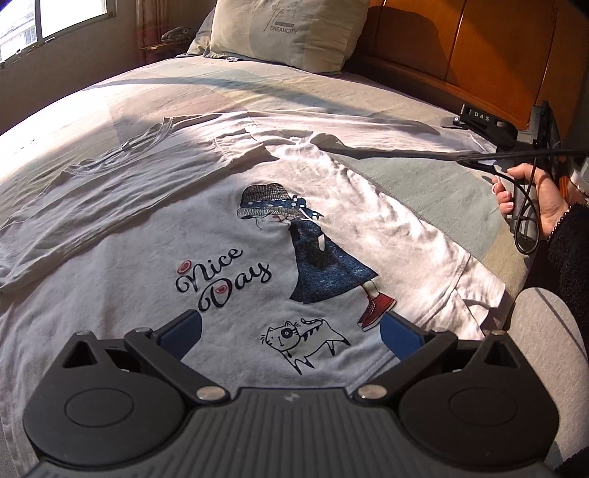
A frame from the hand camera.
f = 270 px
From where the camera is, is point 345,367 the more distant one compared to point 64,217?
(a) No
(b) Yes
(a) No

From where the camera is, is point 146,38 the more distant one compared to point 166,273?
(a) No
(b) Yes
(b) Yes

From where the camera is, is point 109,128 the more distant one compared to point 247,380?
(a) No
(b) Yes
(b) Yes

Along the viewing direction, how far away is point 147,355?
(a) 4.7 cm
(b) 7.5 cm
(c) 11.8 cm
(d) 3.0 cm
(b) 7.5 cm

Find the distance between point 345,367 and point 247,380.
(a) 6.7 cm
(b) 31.2 cm
(c) 3.1 cm
(d) 14.4 cm
(a) 6.7 cm

How far apart, point to point, are point 64,217 and point 109,128?
(a) 4.1 cm
(b) 15.5 cm
(c) 30.0 cm
(d) 8.0 cm
(c) 30.0 cm

